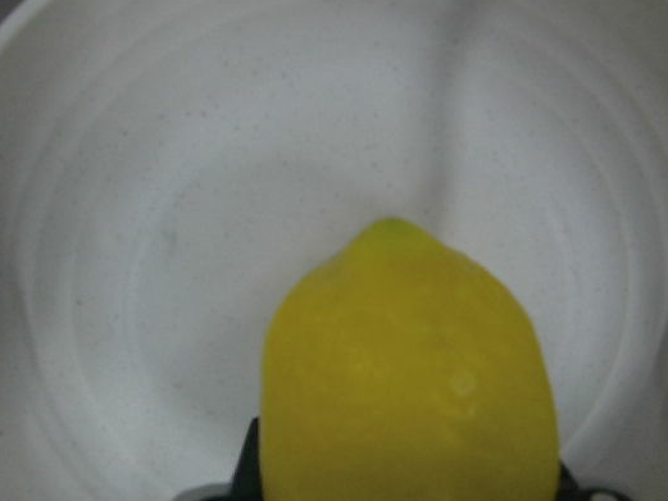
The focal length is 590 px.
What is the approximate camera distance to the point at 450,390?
4.06 inches

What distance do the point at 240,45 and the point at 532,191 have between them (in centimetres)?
7.6

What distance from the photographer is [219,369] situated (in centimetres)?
15.5

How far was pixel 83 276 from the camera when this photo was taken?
0.144m

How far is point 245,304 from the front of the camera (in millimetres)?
150

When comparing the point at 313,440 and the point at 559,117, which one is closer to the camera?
the point at 313,440

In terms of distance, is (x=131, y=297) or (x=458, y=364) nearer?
(x=458, y=364)

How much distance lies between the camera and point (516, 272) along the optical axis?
0.149m

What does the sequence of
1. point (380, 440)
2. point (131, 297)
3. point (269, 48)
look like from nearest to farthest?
point (380, 440), point (269, 48), point (131, 297)

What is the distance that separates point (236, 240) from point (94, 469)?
0.073 m

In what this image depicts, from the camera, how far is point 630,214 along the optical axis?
0.142 meters

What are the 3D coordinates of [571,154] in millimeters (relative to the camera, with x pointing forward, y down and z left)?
(137, -23, -56)

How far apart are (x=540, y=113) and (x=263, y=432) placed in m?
0.093

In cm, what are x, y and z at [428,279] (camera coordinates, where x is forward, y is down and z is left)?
(11.2, 0.6, -1.8)

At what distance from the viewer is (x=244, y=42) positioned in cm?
12.6

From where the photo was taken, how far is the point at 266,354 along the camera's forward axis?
125 millimetres

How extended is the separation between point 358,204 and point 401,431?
0.058 m

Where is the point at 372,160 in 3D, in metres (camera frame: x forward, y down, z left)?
(0.138, -0.021, -0.009)

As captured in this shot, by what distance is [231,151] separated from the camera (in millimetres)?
136

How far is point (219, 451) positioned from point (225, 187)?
7.4cm

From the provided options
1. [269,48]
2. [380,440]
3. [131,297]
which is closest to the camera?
[380,440]

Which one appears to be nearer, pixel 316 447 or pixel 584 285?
pixel 316 447

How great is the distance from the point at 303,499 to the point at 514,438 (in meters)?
0.039
